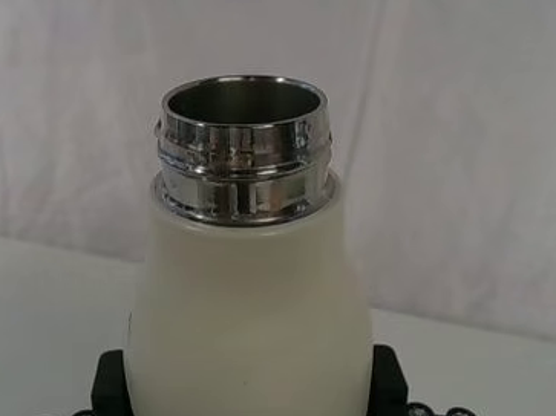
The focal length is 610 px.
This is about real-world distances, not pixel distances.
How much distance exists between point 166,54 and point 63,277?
0.659 feet

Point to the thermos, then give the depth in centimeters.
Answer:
(251, 329), 14.2 centimeters

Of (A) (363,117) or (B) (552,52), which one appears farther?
(A) (363,117)

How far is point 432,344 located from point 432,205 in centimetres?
11.1

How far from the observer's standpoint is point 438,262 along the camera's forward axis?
503mm

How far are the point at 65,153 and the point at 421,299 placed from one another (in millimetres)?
346

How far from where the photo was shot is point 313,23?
443mm

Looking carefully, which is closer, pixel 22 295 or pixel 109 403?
pixel 109 403

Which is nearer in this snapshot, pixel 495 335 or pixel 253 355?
pixel 253 355

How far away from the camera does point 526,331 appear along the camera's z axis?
51.3cm

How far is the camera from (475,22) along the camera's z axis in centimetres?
41.8

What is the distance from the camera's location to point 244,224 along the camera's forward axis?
13.5 cm

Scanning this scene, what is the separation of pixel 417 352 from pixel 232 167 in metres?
0.327

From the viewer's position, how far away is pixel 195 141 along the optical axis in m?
0.132

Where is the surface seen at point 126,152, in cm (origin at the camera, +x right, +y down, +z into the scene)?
(-13.7, -5.1, 53.4)

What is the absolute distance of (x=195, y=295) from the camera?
0.464 feet

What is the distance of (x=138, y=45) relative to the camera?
485 mm

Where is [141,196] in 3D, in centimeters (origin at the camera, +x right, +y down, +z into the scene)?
(-12.7, -1.1, 55.2)
